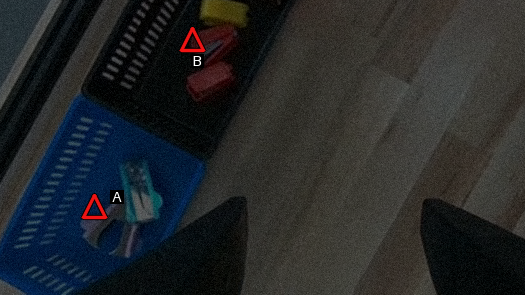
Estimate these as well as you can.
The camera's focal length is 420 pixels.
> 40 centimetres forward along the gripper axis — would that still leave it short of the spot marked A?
no
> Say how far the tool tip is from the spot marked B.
28 centimetres
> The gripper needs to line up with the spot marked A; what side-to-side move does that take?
left by 19 centimetres
